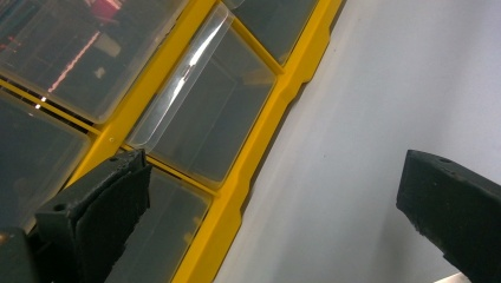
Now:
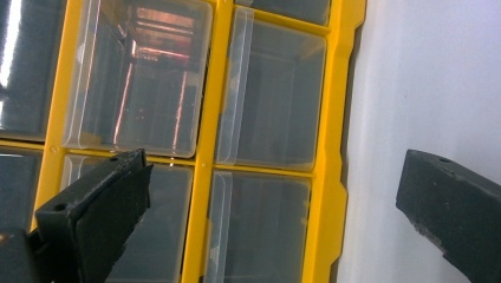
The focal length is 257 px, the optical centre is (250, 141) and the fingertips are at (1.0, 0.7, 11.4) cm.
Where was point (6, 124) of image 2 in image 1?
out of view
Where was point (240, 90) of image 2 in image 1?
[185, 86]
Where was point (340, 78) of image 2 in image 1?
[276, 116]
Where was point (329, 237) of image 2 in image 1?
[208, 262]
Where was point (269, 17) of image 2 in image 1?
[243, 31]
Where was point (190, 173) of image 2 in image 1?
[88, 142]
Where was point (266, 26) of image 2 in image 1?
[235, 37]
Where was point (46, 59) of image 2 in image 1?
out of view
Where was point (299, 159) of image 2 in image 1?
[206, 173]
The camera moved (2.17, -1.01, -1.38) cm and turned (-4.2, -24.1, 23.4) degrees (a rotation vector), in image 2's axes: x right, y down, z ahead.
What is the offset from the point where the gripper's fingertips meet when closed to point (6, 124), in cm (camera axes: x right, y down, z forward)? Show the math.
Match in image 1: out of view, so can't triangulate
Estimated depth ≈ 16.1 cm
Right of the camera = (x - centre x) * depth / focal length = (6 - 250) * 16.1 / 257 = -15.3 cm
Down from the camera = (y - centre y) * depth / focal length = (124 - 141) * 16.1 / 257 = -1.1 cm
From the fingertips = (right, down, depth) - fingertips = (-15.3, -1.1, 16.1) - (1.0, 0.7, 11.4) = (-16.3, -1.8, 4.7) cm
If I closed now, would that point be between the fingertips? no
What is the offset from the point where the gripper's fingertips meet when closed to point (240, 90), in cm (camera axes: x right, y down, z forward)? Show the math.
Match in image 1: (185, 86)
Lens distortion: small
With the camera's turn undone = (185, 86) rotated by (4.2, 24.1, -23.4) degrees = (272, 77)
Shift in x = 272 - 240 = 32 px
Pixels from centre = 272 - 250 = 22 px
Depth = (focal length * move right - pixels from centre * move ahead) / shift = (257 * 2.17 - 22 * (-1.38)) / 32 = (557.69 - (-30.36)) / 32 = 588.05 / 32 = 18.4 cm
Right of the camera = (x - centre x) * depth / focal length = (240 - 250) * 18.4 / 257 = -0.7 cm
Down from the camera = (y - centre y) * depth / focal length = (90 - 141) * 18.4 / 257 = -3.7 cm
From the fingertips = (right, down, depth) - fingertips = (-0.7, -3.7, 18.4) - (1.0, 0.7, 11.4) = (-1.7, -4.4, 7.0) cm
If I closed now, would that point be between the fingertips? no
